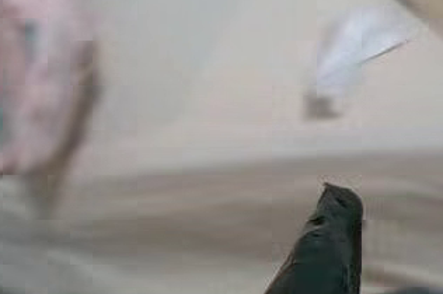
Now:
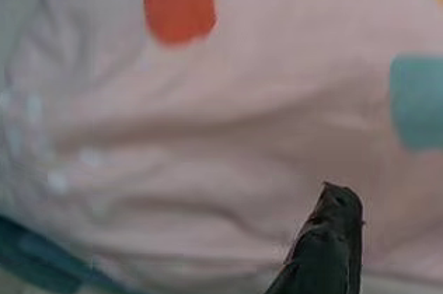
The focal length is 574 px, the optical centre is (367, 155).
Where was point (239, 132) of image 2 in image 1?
out of view
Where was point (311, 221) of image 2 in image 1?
on the gripper
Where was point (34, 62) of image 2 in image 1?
out of view
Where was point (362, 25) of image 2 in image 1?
out of view
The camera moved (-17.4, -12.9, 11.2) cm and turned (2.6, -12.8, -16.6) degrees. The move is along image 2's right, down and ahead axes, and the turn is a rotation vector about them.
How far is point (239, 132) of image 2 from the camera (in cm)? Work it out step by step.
Same point in image 1: out of view, so can't triangulate
Depth by eye ≈ 29.0 cm
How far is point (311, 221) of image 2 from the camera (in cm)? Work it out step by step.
Same point in image 1: it moves with the camera, so can't triangulate
Depth by eye ≈ 10.1 cm
